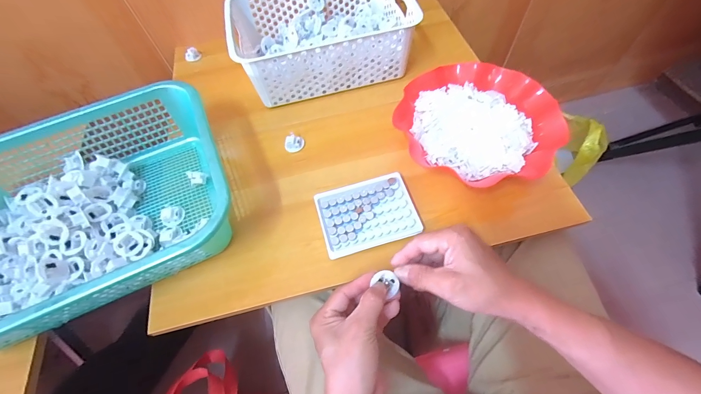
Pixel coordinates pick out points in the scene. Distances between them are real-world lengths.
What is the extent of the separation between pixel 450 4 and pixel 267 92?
0.52m

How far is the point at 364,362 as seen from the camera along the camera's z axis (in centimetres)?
28.6

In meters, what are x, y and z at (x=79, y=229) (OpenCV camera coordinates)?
(-0.369, 0.044, 0.425)

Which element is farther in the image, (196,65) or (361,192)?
(196,65)

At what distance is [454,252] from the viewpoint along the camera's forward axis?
302mm

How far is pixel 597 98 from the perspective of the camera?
4.013ft

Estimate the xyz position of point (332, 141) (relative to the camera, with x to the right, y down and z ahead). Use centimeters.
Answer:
(-3.0, -9.4, 52.3)

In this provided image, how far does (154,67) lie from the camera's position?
0.73 m

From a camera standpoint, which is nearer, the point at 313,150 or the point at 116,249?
the point at 116,249

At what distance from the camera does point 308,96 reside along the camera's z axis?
1.859 feet

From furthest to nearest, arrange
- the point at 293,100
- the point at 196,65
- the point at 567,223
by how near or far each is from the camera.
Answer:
the point at 196,65 → the point at 293,100 → the point at 567,223

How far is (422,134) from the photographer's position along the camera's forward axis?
48.7 cm

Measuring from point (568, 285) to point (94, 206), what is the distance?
688 mm

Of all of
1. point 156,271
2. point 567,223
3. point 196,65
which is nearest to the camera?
point 156,271

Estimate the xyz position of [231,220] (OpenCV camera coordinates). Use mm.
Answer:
(-176, 36, 462)

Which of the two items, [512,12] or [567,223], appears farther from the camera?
[512,12]

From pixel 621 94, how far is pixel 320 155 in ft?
4.36

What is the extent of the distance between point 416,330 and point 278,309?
0.48 meters

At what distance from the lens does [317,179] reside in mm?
498

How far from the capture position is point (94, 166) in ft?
1.57

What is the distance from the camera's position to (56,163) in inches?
19.22

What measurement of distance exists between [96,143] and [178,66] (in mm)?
258

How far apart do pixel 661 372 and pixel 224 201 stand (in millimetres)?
439
